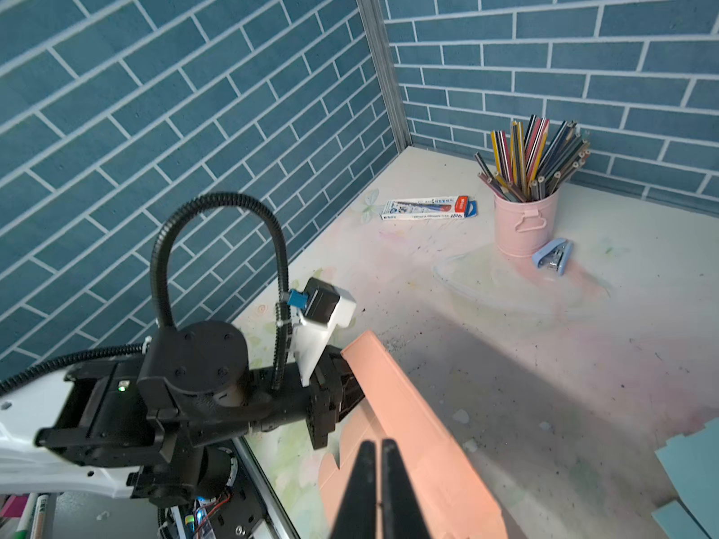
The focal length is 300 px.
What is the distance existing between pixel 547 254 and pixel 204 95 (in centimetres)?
62.6

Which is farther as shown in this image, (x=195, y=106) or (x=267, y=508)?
(x=195, y=106)

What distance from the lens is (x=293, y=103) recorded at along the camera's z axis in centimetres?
65.4

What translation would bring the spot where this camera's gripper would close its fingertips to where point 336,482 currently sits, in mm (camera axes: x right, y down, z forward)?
(-31, 191, 275)

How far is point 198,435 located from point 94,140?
457mm

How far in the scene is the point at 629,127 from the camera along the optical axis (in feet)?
1.546

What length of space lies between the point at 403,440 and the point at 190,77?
1.973 ft

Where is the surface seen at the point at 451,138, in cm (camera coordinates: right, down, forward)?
(23.3, -30.4, 75.9)

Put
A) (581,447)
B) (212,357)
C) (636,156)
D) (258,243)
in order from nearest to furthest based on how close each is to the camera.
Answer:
1. (212,357)
2. (581,447)
3. (636,156)
4. (258,243)

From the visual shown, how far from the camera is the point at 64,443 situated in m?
0.232

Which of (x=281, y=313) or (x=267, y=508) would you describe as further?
(x=267, y=508)

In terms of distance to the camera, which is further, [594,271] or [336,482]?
[594,271]

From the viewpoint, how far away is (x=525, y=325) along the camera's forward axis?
44.6cm

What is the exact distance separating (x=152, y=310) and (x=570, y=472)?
0.731m

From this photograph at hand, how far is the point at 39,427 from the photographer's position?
0.236 meters

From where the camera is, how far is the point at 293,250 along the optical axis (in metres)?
0.787

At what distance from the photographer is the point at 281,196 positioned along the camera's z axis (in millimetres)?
713

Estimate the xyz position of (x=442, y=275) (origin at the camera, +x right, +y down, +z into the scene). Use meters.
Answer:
(0.155, 0.011, 0.554)

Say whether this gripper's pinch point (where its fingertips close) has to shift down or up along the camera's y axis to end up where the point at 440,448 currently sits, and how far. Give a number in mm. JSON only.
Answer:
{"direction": "down", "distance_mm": 64}

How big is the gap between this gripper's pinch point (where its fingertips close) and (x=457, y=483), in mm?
144

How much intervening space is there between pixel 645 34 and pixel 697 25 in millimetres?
49

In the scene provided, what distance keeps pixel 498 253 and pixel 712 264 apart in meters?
0.280

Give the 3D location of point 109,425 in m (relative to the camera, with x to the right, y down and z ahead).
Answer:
(-0.193, 0.114, 0.242)

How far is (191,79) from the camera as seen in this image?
53.0cm

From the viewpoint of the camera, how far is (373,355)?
0.304m

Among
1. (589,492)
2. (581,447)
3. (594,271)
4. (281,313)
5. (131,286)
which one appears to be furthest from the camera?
(131,286)

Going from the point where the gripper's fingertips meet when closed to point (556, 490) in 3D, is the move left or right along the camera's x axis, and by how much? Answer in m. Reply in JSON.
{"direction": "right", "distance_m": 0.220}
